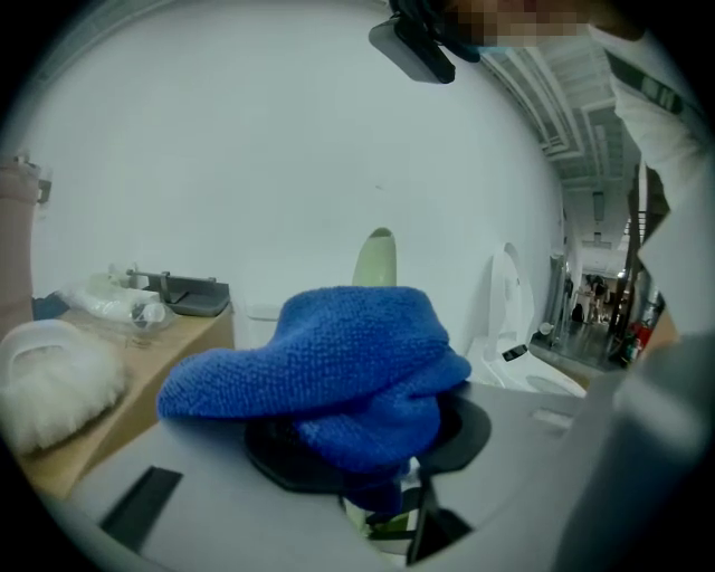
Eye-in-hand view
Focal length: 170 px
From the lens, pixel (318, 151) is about 41 cm away.
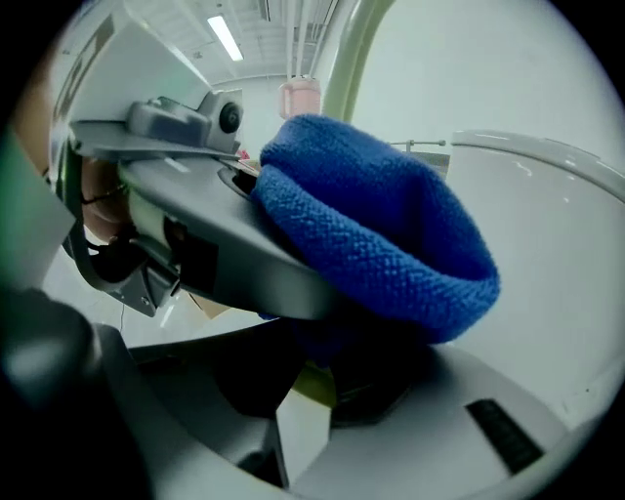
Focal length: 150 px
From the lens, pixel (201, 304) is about 38 cm away.
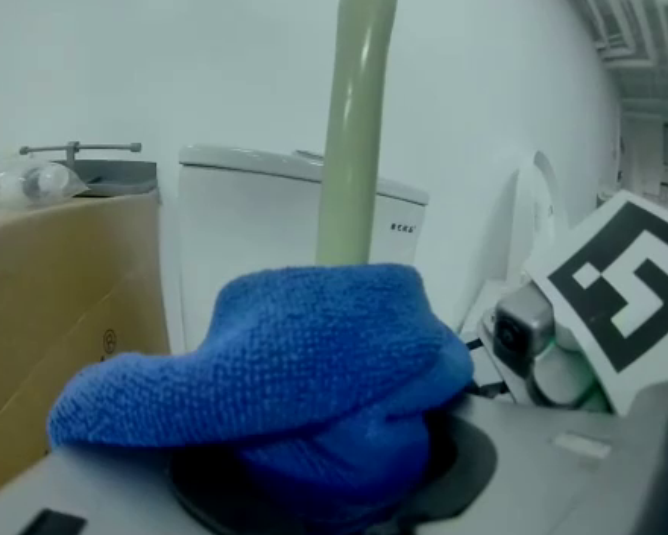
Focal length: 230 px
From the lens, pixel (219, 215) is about 24 cm away.
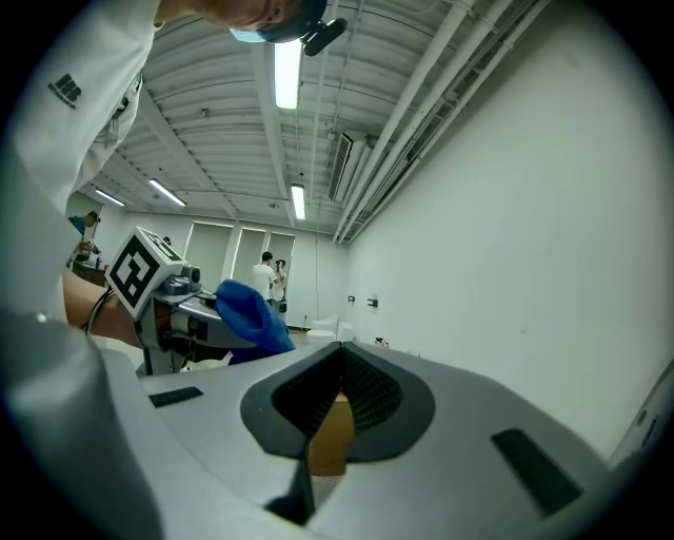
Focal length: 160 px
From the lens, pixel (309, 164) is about 215 cm away.
